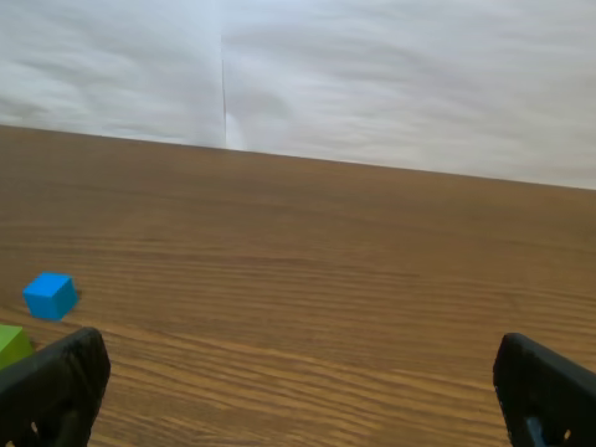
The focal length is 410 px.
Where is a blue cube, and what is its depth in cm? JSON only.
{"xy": [50, 293], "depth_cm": 32.2}
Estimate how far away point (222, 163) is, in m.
0.61
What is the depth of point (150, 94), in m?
0.64
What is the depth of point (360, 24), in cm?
52.6
